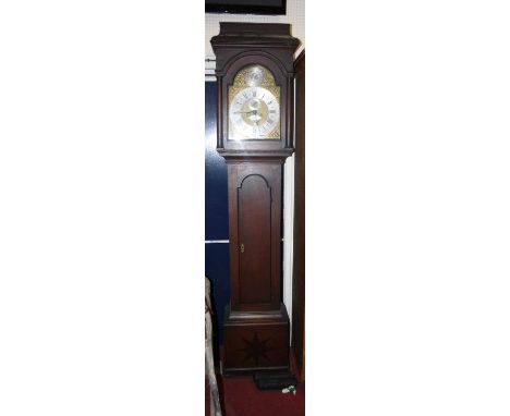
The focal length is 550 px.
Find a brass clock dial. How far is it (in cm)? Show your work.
Position in the image: (254, 105)
Edges: (254, 65), (254, 138)
Apparent size = 138 - 65 = 73 px
Real size ≈ 43.7 cm
Depth = focal length × real size / apparent size = 550 × 43.7 / 73 = 329.2 cm
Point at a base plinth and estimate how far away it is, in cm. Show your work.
Position in the image: (255, 341)
Edges: (225, 355), (288, 326)
Apparent size = √((288 - 225)² + (355 - 326)²) = 69 px
Real size ≈ 44.6 cm
Depth = focal length × real size / apparent size = 550 × 44.6 / 69 = 355.5 cm
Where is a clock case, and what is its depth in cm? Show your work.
Position in the image: (254, 202)
Edges: (254, 25), (254, 368)
Apparent size = 368 - 25 = 343 px
Real size ≈ 212.4 cm
Depth = focal length × real size / apparent size = 550 × 212.4 / 343 = 340.6 cm
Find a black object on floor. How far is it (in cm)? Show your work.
Position in the image: (274, 379)
Edges: (253, 379), (295, 379)
Apparent size = 295 - 253 = 42 px
Real size ≈ 26.5 cm
Depth = focal length × real size / apparent size = 550 × 26.5 / 42 = 347.0 cm
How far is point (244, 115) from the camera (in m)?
3.296
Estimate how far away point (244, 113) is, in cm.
329.3
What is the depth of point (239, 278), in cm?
346.6
